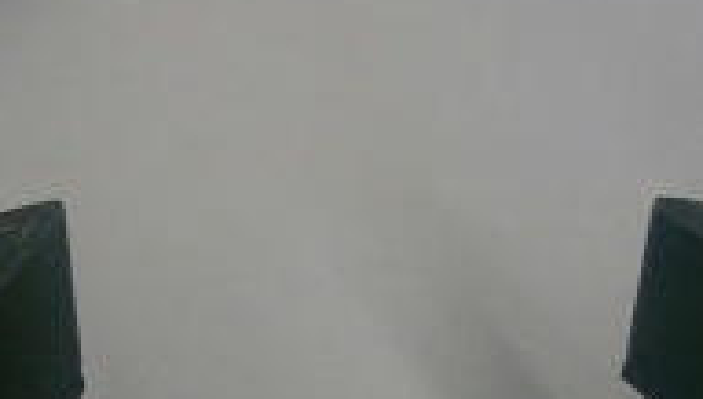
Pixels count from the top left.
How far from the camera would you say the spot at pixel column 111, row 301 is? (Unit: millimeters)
184 millimeters
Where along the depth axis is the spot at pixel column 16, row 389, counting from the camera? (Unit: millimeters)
80 millimeters
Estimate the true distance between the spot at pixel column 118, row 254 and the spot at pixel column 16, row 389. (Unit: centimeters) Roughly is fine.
11 centimeters
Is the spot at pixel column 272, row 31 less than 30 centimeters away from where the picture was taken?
yes
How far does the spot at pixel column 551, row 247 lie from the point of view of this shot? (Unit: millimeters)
161 millimeters
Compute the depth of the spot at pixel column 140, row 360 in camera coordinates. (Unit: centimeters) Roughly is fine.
17 centimeters
